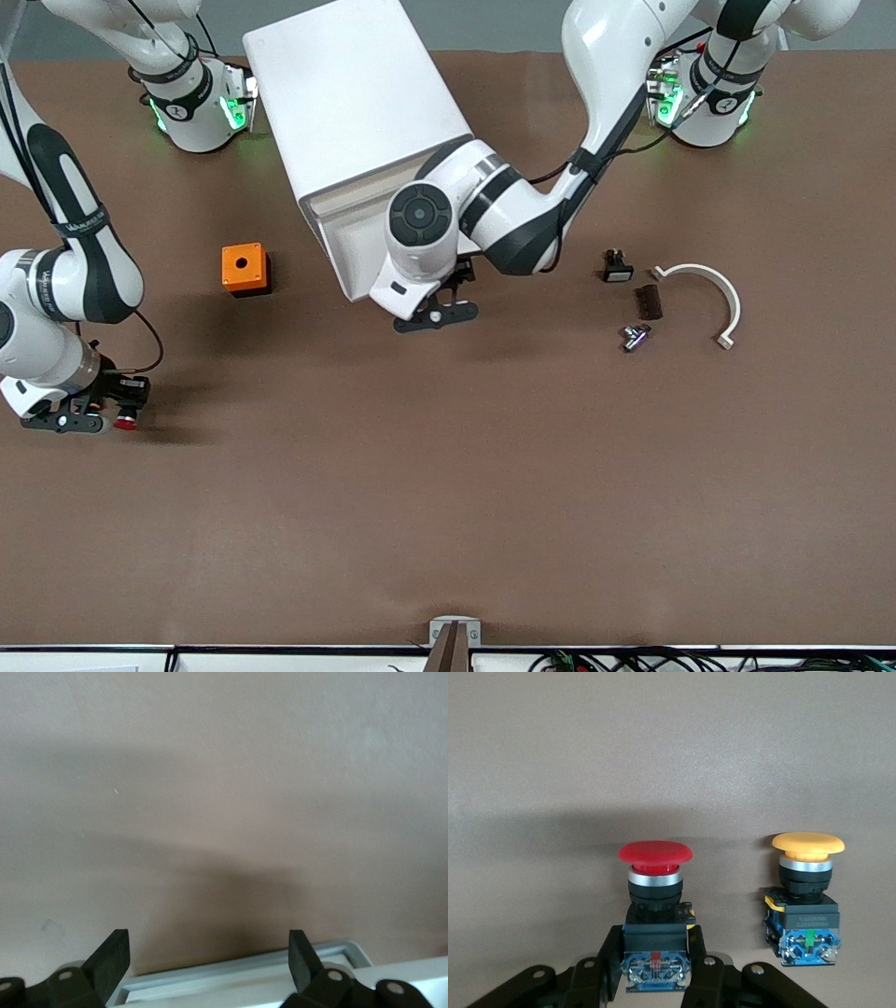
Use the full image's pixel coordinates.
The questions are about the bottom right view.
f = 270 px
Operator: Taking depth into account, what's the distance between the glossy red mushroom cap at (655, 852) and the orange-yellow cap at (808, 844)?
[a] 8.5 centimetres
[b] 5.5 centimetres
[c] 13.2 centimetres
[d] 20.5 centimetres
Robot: a
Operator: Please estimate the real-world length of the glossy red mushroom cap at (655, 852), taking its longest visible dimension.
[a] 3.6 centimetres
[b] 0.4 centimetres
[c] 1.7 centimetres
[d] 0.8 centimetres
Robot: a
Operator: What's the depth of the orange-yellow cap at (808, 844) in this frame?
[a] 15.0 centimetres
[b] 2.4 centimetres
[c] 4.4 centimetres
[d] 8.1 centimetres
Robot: a
